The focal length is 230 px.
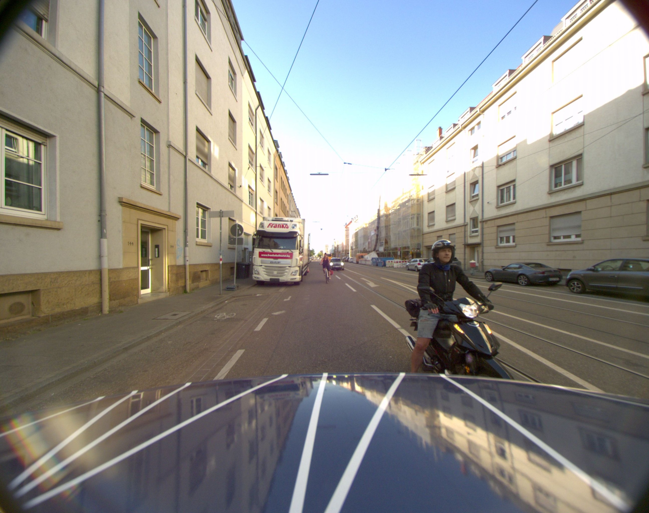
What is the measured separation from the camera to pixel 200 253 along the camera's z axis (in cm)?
1041

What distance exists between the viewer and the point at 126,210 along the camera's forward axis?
20.6ft

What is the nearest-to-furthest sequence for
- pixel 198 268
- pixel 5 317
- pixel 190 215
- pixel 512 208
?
pixel 5 317 → pixel 190 215 → pixel 198 268 → pixel 512 208

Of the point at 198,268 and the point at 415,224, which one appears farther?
the point at 415,224

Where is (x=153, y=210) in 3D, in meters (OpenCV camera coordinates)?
(-5.64, -1.58, 7.45)

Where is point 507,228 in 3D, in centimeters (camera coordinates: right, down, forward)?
(1416, -239, 1779)

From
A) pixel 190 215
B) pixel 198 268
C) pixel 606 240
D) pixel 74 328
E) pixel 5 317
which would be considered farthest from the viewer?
pixel 606 240

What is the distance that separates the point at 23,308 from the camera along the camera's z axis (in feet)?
13.9

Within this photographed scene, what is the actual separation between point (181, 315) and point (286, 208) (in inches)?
1457

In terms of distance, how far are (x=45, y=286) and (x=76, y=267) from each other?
691 mm

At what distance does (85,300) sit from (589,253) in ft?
68.7

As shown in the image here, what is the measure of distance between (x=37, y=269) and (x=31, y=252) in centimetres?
34

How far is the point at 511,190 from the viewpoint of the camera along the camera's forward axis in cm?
1746

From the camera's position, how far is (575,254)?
42.4ft

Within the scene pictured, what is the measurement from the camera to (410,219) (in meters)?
31.0

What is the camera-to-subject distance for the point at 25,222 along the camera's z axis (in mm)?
4289

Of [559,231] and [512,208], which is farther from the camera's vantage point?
[512,208]

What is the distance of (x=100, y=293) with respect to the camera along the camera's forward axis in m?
5.43

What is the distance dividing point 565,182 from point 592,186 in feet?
13.0

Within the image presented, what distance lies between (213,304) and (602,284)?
1446cm

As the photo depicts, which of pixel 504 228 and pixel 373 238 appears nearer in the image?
pixel 504 228

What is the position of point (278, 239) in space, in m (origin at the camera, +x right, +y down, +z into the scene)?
(-2.43, -0.99, 11.70)

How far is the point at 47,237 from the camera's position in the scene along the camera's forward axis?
14.5 feet
